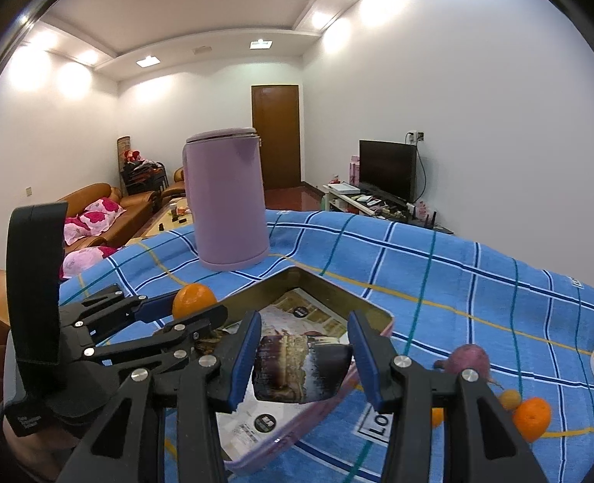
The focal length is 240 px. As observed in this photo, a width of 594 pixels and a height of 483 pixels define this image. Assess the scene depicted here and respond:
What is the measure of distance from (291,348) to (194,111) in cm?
460.4

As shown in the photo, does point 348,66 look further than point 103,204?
Yes

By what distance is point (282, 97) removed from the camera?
387.0cm

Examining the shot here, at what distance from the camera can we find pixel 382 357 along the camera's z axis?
0.249 ft

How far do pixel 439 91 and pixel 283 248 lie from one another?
167.5cm

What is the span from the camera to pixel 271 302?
0.300 metres

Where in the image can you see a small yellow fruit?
(509,398)

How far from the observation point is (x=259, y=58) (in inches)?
136.24

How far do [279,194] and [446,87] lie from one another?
3.208m

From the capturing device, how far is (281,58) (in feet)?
11.665

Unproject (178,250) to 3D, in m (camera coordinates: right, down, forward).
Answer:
(-0.236, 0.015, 0.431)

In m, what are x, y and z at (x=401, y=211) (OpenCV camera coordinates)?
(0.766, -0.232, 1.619)

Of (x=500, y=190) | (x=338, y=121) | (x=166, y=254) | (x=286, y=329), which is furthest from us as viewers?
(x=338, y=121)

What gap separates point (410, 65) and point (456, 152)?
0.880 meters

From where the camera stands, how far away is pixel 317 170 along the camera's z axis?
12.343 feet

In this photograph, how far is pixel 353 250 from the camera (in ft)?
1.229

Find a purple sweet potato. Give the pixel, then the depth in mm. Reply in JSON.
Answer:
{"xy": [470, 358], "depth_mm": 145}

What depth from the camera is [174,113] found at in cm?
342.5

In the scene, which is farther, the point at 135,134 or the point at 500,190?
the point at 135,134
